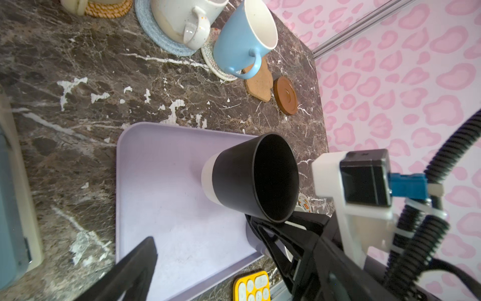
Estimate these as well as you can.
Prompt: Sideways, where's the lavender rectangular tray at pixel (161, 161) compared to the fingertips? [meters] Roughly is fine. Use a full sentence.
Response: For the fingers to line up with the lavender rectangular tray at pixel (161, 161), the hand should shift 0.10 meters to the left.

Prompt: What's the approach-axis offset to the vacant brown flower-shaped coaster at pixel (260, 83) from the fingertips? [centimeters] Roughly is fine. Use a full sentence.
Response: Counting only the direction the gripper points, the vacant brown flower-shaped coaster at pixel (260, 83) is ahead of the jaw tips by 39 centimeters.

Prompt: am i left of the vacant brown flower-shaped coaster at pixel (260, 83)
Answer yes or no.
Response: Yes

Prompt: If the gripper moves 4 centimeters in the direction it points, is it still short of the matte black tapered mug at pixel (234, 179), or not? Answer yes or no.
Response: Yes

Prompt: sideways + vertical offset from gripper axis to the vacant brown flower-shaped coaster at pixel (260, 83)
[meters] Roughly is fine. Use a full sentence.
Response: To line the gripper up with the vacant brown flower-shaped coaster at pixel (260, 83) in its own frame, it should move 0.07 meters to the right and 0.04 meters up.

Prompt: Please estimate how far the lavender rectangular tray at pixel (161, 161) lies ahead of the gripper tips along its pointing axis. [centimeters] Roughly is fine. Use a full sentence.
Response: The along-axis distance from the fingertips to the lavender rectangular tray at pixel (161, 161) works out to 14 centimeters.

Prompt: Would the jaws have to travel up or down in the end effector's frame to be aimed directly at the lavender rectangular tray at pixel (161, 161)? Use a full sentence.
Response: In the end effector's frame, the vertical direction toward the lavender rectangular tray at pixel (161, 161) is down.

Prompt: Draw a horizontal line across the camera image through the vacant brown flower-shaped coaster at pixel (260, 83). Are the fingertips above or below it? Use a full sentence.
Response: In the camera image, the fingertips are below the vacant brown flower-shaped coaster at pixel (260, 83).

